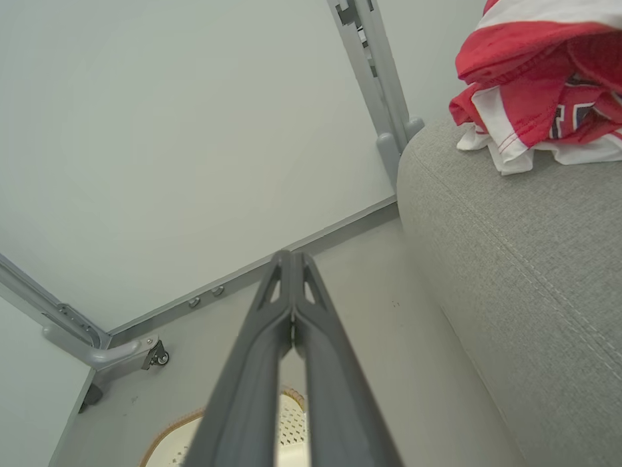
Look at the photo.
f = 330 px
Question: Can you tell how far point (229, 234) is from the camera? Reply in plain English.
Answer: Close to 79.8 centimetres.

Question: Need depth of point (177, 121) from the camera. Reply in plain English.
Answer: Close to 63.8 centimetres.

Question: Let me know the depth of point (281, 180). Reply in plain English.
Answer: Somewhere near 74.2 centimetres.

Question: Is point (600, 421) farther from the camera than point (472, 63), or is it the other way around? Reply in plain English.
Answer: Point (472, 63) is deeper.

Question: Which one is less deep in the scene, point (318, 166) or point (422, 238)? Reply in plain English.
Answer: point (422, 238)

